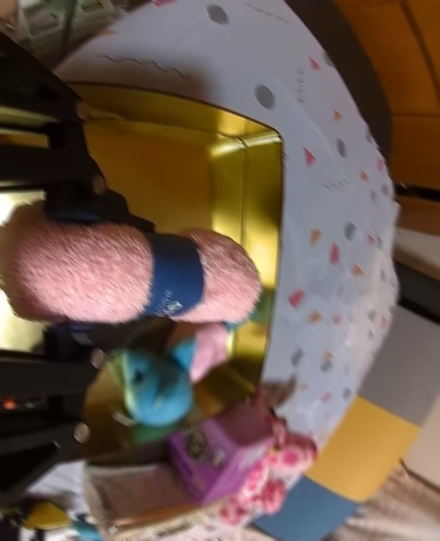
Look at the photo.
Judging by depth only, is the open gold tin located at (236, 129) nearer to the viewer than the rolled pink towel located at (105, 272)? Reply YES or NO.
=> NO
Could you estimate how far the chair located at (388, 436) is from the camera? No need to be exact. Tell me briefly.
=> Depth: 60cm.
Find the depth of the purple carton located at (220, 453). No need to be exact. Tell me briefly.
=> It's about 20cm away.
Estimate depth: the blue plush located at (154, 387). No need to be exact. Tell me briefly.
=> 17cm or so.
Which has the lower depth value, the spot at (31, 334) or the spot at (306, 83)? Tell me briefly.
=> That would be the spot at (31, 334).
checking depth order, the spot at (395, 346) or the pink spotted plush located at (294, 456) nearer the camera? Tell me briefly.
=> Pretty sure it's the pink spotted plush located at (294, 456).
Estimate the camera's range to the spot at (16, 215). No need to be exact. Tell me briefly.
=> The spot at (16, 215) sits about 6cm away.
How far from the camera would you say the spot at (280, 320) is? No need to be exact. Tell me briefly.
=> 33cm, roughly.
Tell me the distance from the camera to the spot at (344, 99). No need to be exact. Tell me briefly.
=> It's roughly 33cm from the lens.
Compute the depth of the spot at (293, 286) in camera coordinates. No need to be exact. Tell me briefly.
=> Depth: 33cm.
